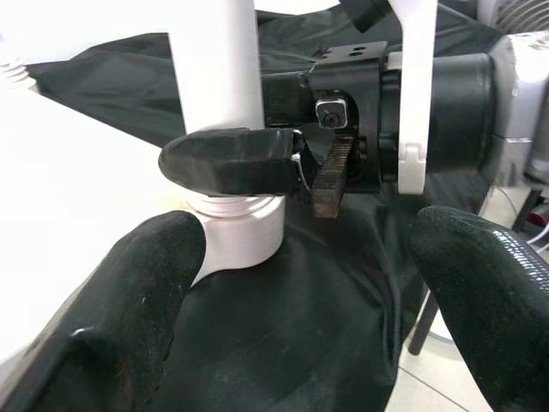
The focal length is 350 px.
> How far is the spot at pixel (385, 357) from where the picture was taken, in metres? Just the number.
0.164
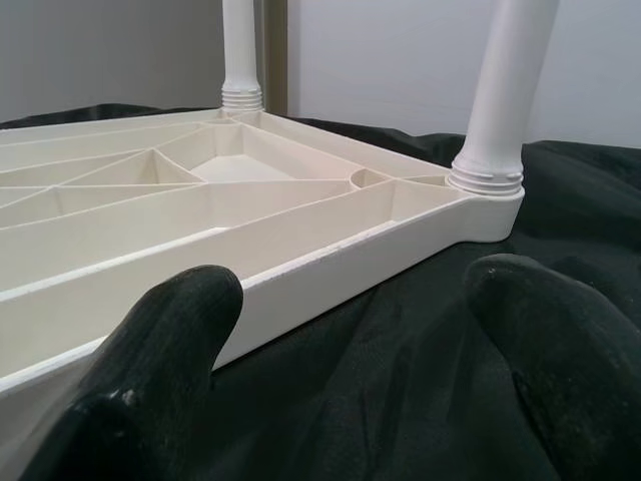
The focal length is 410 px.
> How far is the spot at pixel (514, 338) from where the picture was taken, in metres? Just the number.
0.081
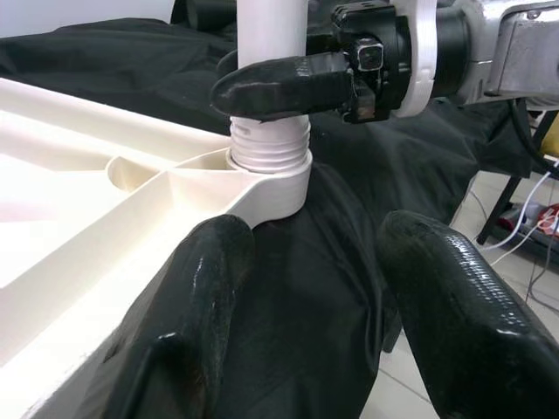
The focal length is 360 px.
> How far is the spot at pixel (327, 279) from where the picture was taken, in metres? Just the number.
0.200
